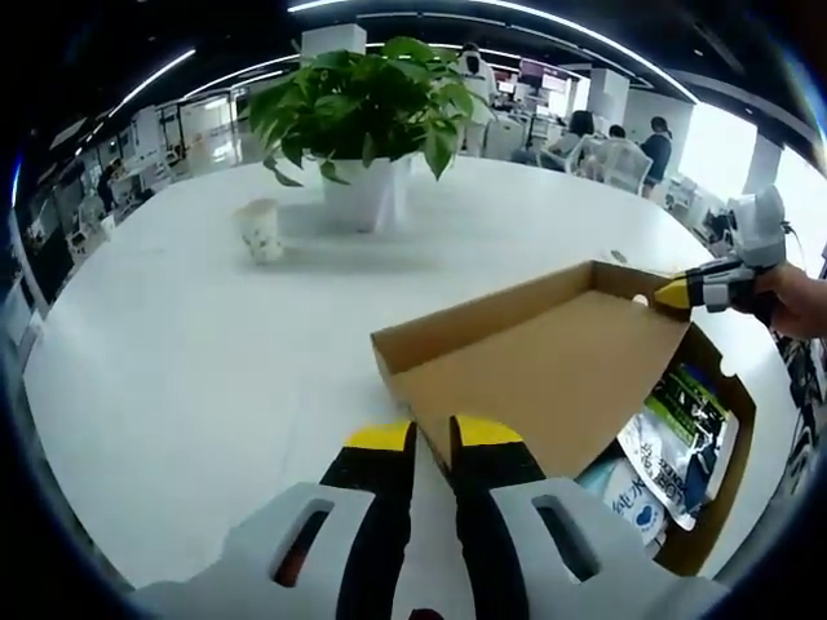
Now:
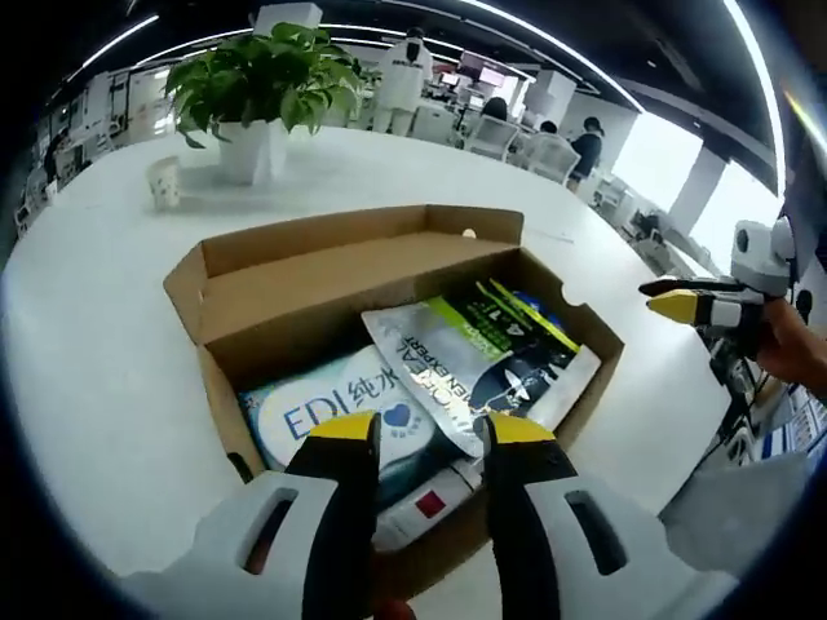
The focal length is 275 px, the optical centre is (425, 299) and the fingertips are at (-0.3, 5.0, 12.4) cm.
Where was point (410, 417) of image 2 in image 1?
[651, 514]
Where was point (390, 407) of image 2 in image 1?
[640, 511]
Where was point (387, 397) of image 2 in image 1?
[638, 503]
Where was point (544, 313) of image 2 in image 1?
[705, 384]
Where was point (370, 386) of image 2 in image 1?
[626, 499]
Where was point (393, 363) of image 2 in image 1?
[640, 472]
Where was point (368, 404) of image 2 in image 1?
[627, 515]
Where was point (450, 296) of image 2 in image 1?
[656, 391]
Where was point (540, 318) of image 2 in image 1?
[705, 391]
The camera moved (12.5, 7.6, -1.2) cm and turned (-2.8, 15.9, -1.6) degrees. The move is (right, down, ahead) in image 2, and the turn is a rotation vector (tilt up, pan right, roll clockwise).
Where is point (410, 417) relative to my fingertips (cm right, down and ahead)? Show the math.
In image 1: (651, 514)
Lens distortion: too large to triangulate
Estimated depth: about 14.4 cm
Right of the camera: about -0.8 cm
Down from the camera: about 6.7 cm
From the fingertips = (right, down, depth) - fingertips = (-0.8, 6.7, 14.4) - (-0.3, 5.0, 12.4) = (-0.5, 1.7, 2.0) cm
Between the fingers? no
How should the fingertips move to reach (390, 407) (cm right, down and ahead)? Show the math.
In image 1: (640, 511)
Lens distortion: too large to triangulate
Estimated depth: about 14.6 cm
Right of the camera: about -1.9 cm
Down from the camera: about 6.1 cm
From the fingertips = (right, down, depth) - fingertips = (-1.9, 6.1, 14.6) - (-0.3, 5.0, 12.4) = (-1.6, 1.1, 2.2) cm
Between the fingers? no
